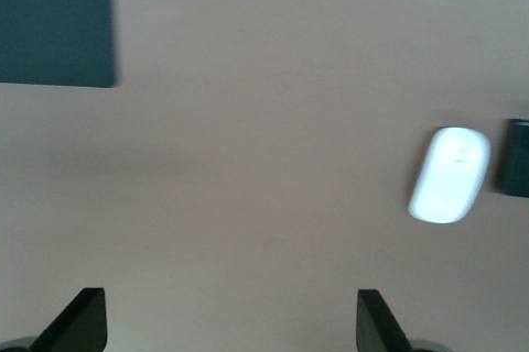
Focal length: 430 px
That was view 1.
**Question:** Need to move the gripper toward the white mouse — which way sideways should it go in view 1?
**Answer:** right

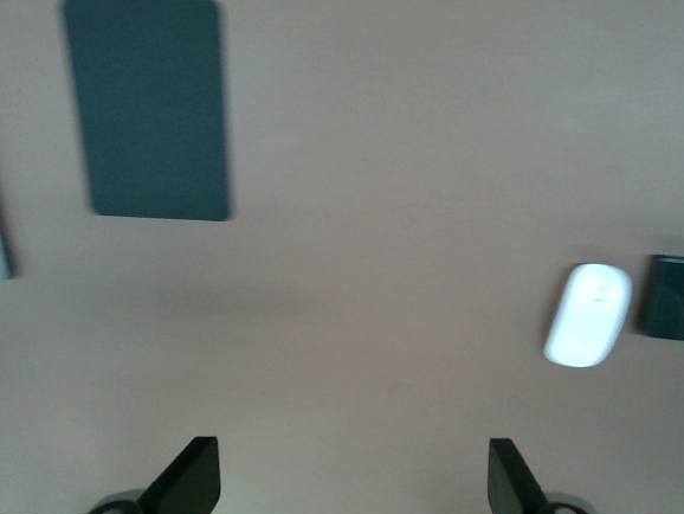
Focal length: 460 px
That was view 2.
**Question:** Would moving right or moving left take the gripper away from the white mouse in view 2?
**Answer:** left

